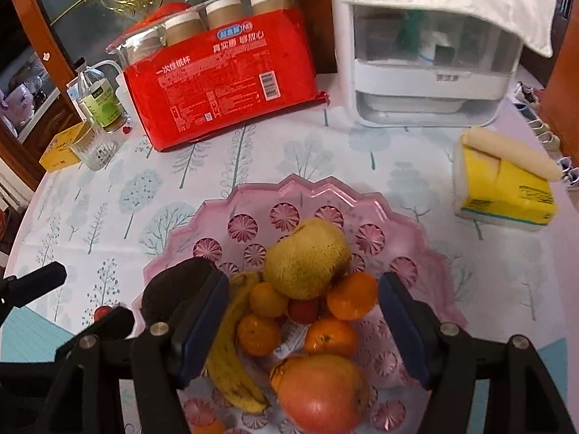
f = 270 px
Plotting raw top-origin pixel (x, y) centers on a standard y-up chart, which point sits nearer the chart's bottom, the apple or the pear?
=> the pear
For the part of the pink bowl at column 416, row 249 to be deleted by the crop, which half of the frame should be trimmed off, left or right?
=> right
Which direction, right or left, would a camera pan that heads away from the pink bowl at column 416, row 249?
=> left
